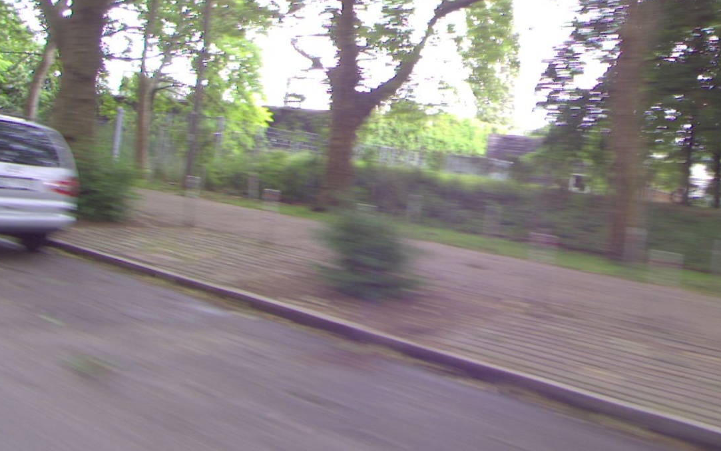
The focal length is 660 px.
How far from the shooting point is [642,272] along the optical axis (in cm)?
1246

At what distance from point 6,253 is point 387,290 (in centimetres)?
509

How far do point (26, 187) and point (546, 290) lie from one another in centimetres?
712

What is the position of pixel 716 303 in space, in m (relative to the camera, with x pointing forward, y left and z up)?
(9.97, -5.73, -1.22)

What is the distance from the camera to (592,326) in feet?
24.9

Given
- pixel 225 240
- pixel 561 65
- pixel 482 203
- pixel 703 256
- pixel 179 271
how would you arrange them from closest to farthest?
pixel 179 271, pixel 225 240, pixel 703 256, pixel 482 203, pixel 561 65

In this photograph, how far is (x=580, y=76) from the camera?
22.8 m

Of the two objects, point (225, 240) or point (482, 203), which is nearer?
point (225, 240)

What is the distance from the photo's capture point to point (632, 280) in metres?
11.5

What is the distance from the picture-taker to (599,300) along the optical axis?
9275 mm

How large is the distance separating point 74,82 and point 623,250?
35.4 feet

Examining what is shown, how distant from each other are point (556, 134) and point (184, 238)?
39.8 feet

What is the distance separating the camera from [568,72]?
2268 centimetres

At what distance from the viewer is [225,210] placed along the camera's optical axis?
16811 millimetres

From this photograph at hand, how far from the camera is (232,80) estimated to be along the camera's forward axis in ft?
126

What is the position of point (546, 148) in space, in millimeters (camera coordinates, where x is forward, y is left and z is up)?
(20160, -5912, 2343)

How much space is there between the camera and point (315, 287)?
841cm

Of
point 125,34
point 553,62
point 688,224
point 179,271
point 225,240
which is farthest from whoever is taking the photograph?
point 125,34

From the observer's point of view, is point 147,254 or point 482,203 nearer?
point 147,254

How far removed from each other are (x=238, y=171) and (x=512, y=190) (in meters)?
8.92

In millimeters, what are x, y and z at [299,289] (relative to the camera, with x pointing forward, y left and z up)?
(8263, 719, -749)

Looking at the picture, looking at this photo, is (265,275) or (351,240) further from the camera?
(265,275)

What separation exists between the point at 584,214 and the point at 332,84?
7.94 m
